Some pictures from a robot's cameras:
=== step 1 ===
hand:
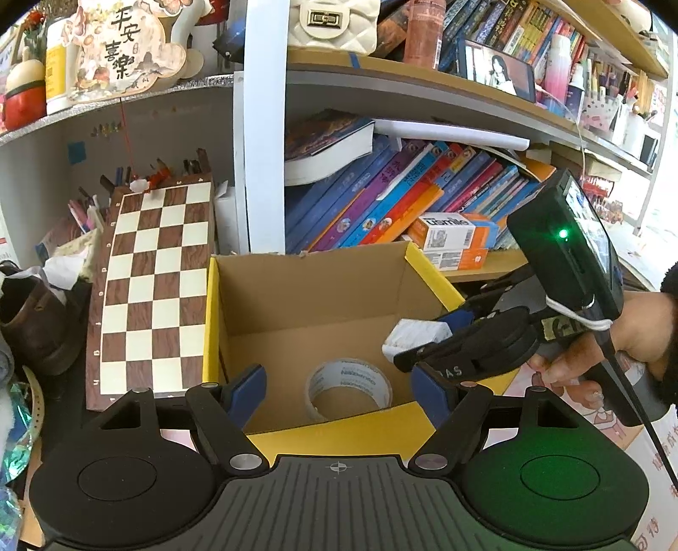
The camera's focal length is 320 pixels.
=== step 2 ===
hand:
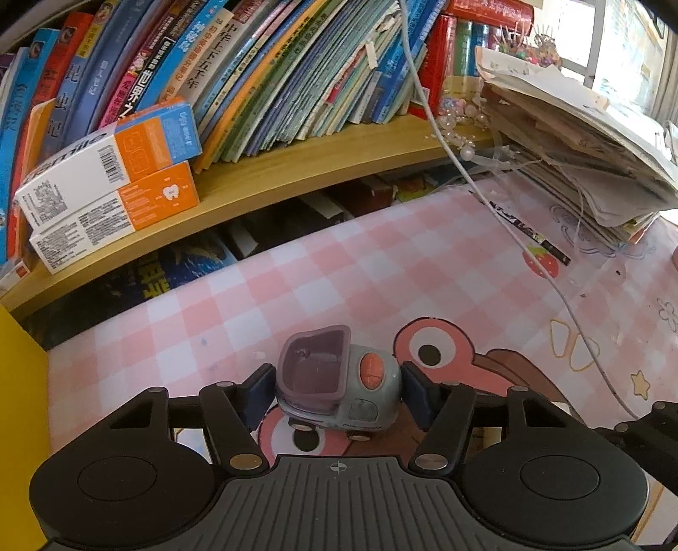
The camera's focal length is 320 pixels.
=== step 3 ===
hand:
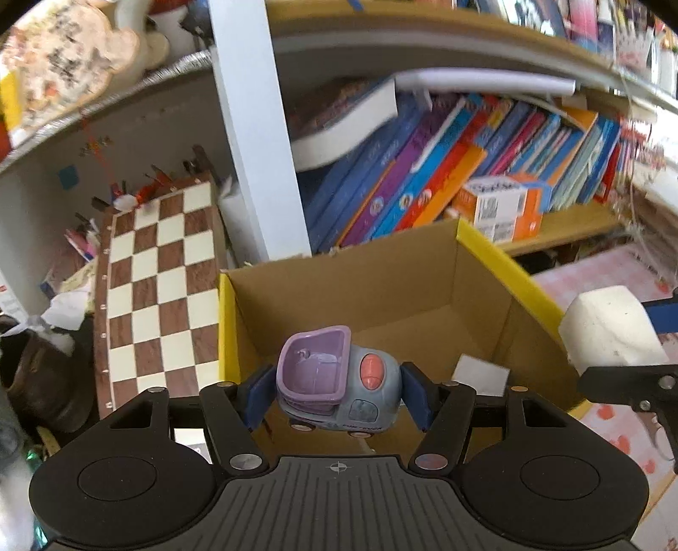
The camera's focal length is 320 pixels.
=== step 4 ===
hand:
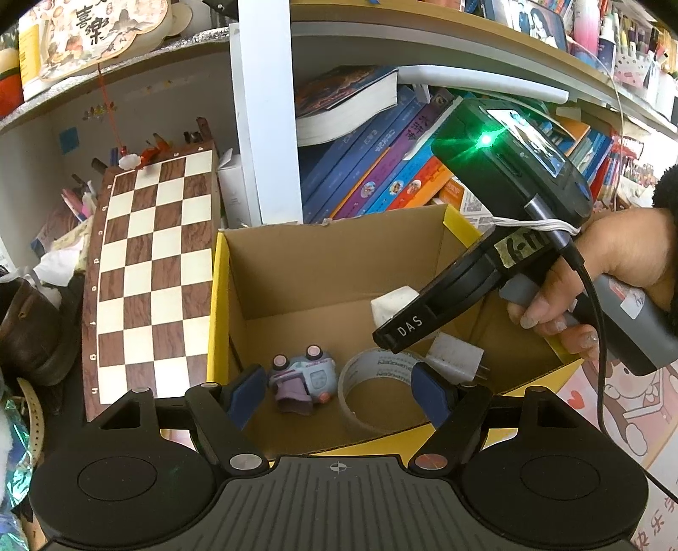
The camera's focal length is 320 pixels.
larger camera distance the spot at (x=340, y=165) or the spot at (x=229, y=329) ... The spot at (x=340, y=165).
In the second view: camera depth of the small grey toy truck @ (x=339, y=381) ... 12.0 centimeters.
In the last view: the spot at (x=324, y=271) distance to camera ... 33.0 centimeters.
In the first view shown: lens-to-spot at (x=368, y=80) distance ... 37.3 centimeters.
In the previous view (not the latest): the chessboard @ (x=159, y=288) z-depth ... 26.0 centimeters.
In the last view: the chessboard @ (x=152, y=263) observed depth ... 25.6 centimeters.
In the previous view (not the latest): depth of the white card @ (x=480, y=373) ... 26.1 centimeters.
